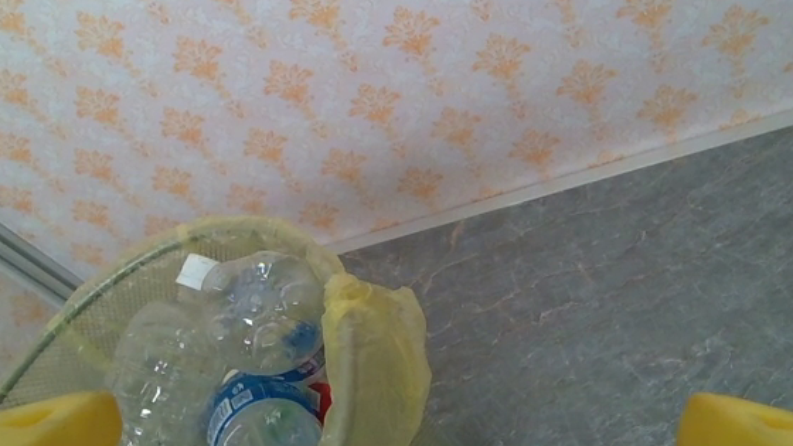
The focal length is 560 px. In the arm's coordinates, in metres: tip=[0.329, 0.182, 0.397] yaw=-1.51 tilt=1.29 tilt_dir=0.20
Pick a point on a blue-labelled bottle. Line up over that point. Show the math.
Blue-labelled bottle: pixel (259, 422)
Spot straight below the gripper: below the image
Gap right in the image ≈ -0.159 m
Gap up in the image ≈ 0.095 m
Image right, in the arm's axes = (cos(yaw), sin(yaw)) = (cos(-1.51), sin(-1.51)) = (0.061, -0.998)
Image up, in the arm's axes = (-sin(yaw), cos(yaw)) = (0.998, 0.061)
Move = gap right × image right + gap up × image up = -0.159 × (0.061, -0.998) + 0.095 × (0.998, 0.061) = (0.085, 0.164) m
Goal = tip + move = (0.329, 0.182) + (0.085, 0.164) = (0.414, 0.346) m
Length of the move = √(0.085² + 0.164²) = 0.185 m
Lined up before moving (within 0.02 m)? 0.185 ≥ 0.02, so no
